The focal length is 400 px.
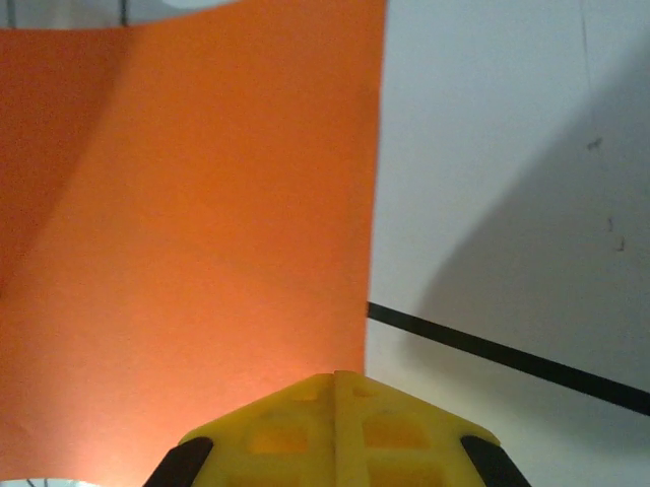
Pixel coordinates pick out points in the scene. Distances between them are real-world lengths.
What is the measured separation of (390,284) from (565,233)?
0.118ft

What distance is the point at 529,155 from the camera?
2.79 inches

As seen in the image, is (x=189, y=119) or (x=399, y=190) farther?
(x=189, y=119)

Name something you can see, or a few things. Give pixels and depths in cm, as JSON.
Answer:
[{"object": "paper", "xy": [193, 223], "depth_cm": 12.8}]

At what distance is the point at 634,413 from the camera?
0.07m

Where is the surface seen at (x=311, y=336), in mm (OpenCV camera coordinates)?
(-4, 23, 106)

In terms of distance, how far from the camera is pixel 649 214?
0.06 meters

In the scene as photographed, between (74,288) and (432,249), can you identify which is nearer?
(432,249)

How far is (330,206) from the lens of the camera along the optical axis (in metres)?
0.10

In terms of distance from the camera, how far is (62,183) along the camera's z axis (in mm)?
163

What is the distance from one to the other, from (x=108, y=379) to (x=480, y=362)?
15.1 cm

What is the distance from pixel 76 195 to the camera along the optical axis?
0.16 m

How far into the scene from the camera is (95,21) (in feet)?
0.48

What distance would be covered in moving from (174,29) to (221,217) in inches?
2.34

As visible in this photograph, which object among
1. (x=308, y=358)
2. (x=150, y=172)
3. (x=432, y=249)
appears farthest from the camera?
(x=150, y=172)

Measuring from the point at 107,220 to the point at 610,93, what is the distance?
159 mm

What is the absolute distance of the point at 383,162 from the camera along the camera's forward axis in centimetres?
8.8

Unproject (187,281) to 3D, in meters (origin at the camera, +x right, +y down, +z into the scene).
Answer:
(-0.046, 0.011, 0.134)
